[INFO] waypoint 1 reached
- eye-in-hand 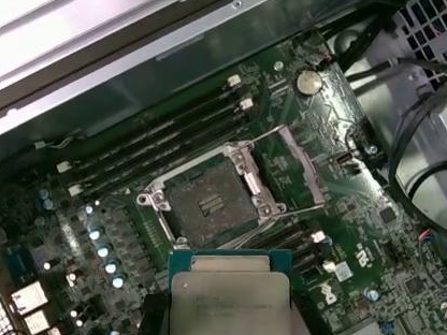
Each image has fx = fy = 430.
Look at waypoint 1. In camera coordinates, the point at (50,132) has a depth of 27.9 cm.
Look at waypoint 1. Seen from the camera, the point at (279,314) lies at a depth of 15.5 cm.
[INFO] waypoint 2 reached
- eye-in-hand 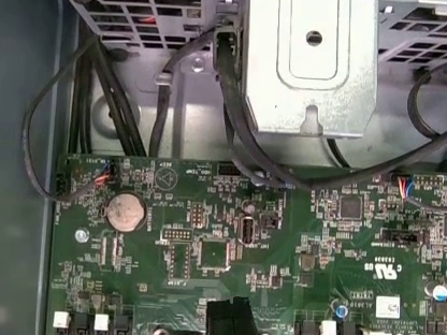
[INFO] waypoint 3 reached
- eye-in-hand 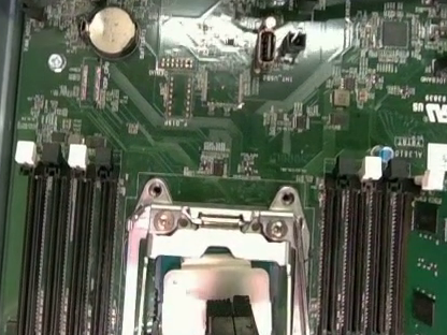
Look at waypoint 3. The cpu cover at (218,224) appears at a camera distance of 17.7 cm.
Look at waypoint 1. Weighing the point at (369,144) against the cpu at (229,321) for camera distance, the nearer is the cpu at (229,321).
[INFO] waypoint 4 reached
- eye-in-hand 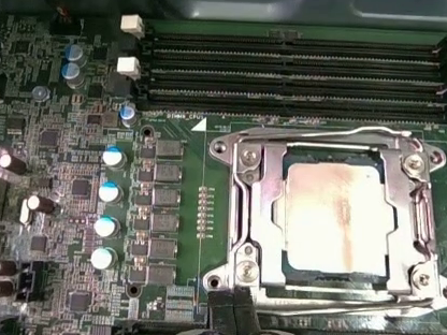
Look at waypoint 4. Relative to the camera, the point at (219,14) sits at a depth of 19.9 cm.
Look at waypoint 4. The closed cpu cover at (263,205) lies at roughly 17.5 cm from the camera.
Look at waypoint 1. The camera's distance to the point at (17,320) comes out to 30.4 cm.
